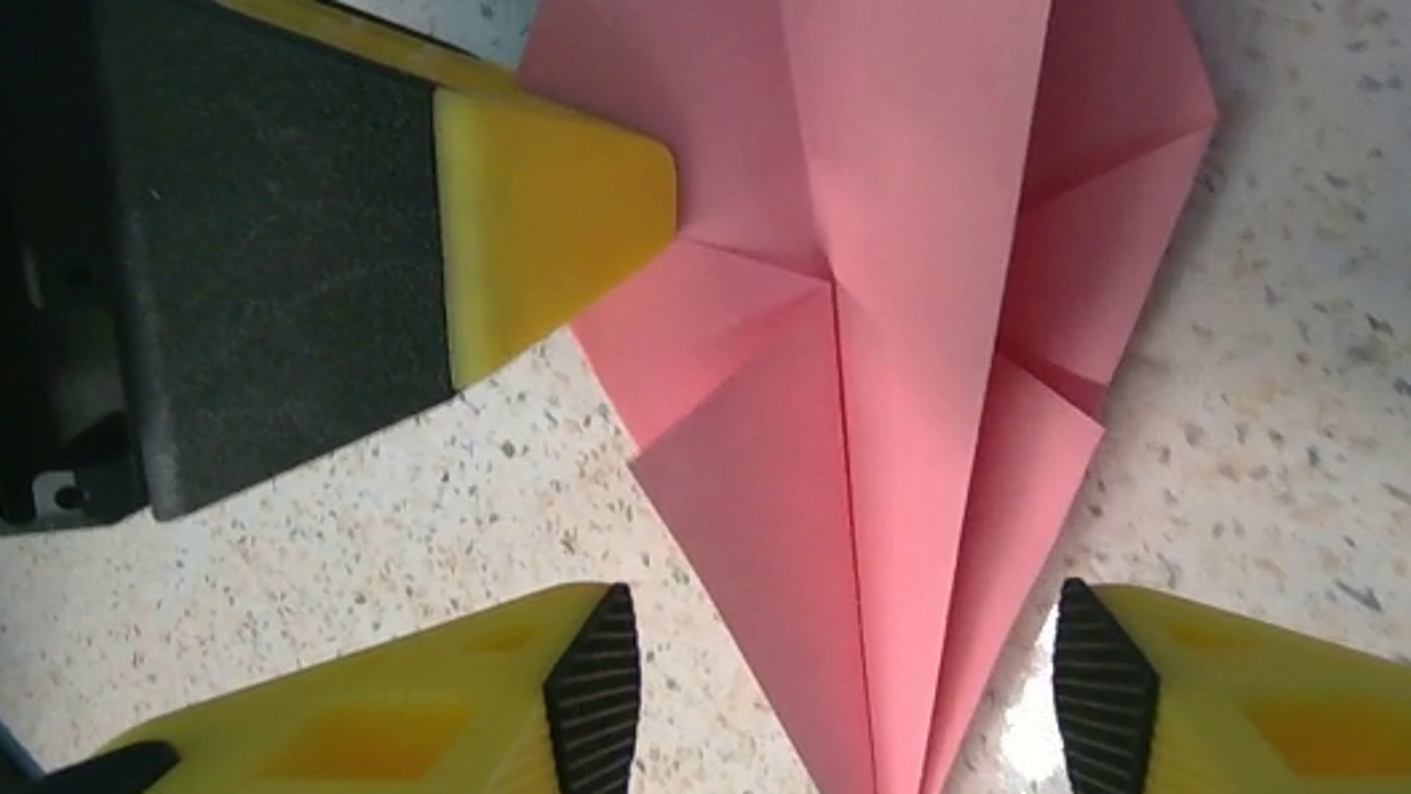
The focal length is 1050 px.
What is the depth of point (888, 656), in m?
0.149
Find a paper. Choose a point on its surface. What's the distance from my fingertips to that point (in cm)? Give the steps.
Where the fingertips would meet: at (847, 634), depth ≈ 9.3 cm
Paper: at (915, 68), depth ≈ 12.9 cm
Forward = object depth − fingertip depth = 12.9 − 9.3 = 3.6 cm
Right of the fingertips ≈ 0.9 cm
Down from the fingertips ≈ -5.6 cm
Total distance = √(forward² + right² + down²) = √(3.6² + 0.9² + (-5.6)²) = 6.7 cm
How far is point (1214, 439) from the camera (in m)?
0.138
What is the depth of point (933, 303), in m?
0.136
